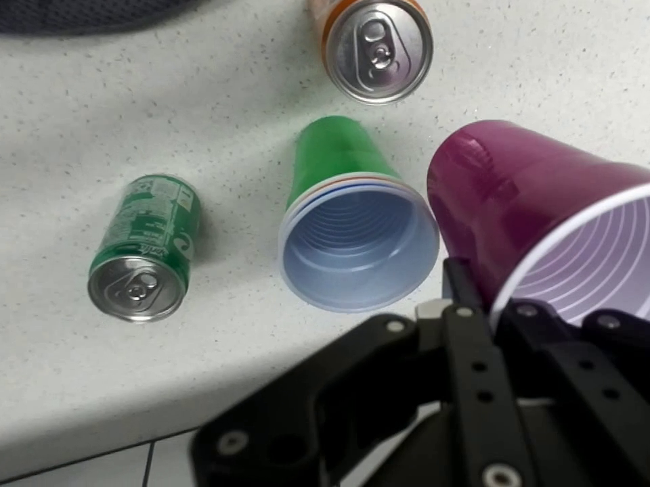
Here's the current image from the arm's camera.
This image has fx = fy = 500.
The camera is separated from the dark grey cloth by 256 mm.
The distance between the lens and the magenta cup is 187 mm.
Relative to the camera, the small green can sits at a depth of 299 mm.
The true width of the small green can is 54 mm.
